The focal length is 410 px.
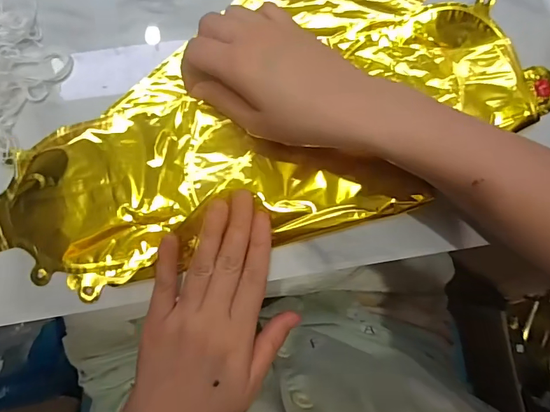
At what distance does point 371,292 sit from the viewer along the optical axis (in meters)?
0.505

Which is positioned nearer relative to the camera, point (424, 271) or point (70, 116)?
point (70, 116)

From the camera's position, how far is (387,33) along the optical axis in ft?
1.088

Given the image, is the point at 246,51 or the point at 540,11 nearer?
the point at 246,51

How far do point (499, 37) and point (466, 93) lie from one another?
5.4 centimetres

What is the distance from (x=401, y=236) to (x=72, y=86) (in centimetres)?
28.2

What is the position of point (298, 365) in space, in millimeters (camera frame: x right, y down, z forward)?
(18, 125, 356)

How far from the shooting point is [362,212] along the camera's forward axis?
1.053 feet

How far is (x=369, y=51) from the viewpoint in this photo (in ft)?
1.077

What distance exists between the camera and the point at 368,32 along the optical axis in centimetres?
33.1

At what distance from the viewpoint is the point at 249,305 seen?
0.303 meters

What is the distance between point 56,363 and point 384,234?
51.9 cm

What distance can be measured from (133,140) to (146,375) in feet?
0.543

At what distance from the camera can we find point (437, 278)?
0.526m

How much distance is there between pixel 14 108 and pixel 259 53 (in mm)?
200

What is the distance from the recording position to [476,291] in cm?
65.0

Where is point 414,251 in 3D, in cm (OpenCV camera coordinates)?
(10.8, 3.3, 33.9)

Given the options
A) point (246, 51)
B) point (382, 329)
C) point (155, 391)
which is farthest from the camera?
point (382, 329)

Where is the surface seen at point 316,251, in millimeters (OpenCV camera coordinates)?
(30, 32, 324)

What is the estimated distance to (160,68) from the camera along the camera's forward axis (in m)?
0.316

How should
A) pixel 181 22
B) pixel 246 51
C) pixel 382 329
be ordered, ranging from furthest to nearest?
pixel 382 329 → pixel 181 22 → pixel 246 51

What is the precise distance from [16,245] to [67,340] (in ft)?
0.880

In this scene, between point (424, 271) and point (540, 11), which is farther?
point (424, 271)
